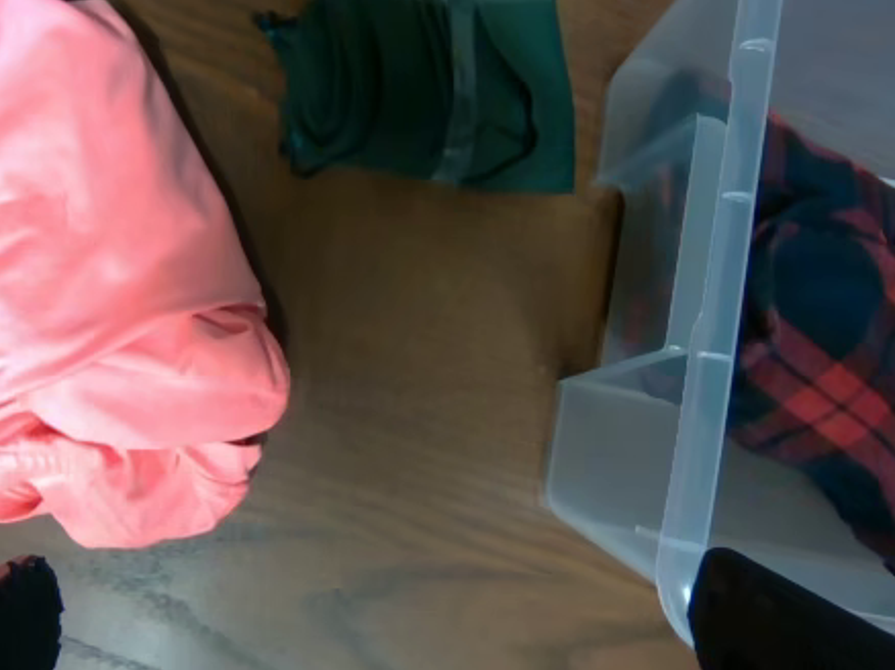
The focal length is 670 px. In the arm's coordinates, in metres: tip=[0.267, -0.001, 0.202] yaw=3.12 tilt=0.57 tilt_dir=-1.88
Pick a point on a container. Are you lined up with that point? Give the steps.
Container: at (714, 395)
Going straight down, the gripper lands at: (274, 465)
Error right in the image ≈ 0.122 m
Error up in the image ≈ 0.031 m
Image right, in the arm's axes = (cos(yaw), sin(yaw)) = (cos(3.12), sin(3.12)) = (-1.000, 0.022)
Image up, in the arm's axes = (-sin(yaw), cos(yaw)) = (-0.022, -1.000)
Move = error right * image right + error up * image up = 0.122 * (-1.000, 0.022) + 0.031 * (-0.022, -1.000) = (-0.123, -0.028) m
New position = tip + move = (0.267, -0.001) + (-0.123, -0.028) = (0.144, -0.029) m
Distance to move = sqrt((-0.123)^2 + (-0.028)^2) = 0.126 m
Lined up (within 0.02 m)? 0.126 >= 0.02, so no
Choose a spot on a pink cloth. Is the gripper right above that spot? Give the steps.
Pink cloth: at (72, 291)
Going straight down, the gripper lands at: (274, 465)
Error right in the image ≈ -0.078 m
Error up in the image ≈ 0.068 m
Image right, in the arm's axes = (cos(yaw), sin(yaw)) = (cos(3.12), sin(3.12)) = (-1.000, 0.022)
Image up, in the arm's axes = (-sin(yaw), cos(yaw)) = (-0.022, -1.000)
Move = error right * image right + error up * image up = -0.078 * (-1.000, 0.022) + 0.068 * (-0.022, -1.000) = (0.077, -0.070) m
New position = tip + move = (0.267, -0.001) + (0.077, -0.070) = (0.344, -0.071) m
Distance to move = sqrt(0.077^2 + (-0.070)^2) = 0.104 m
Lined up (within 0.02 m)? 0.104 >= 0.02, so no
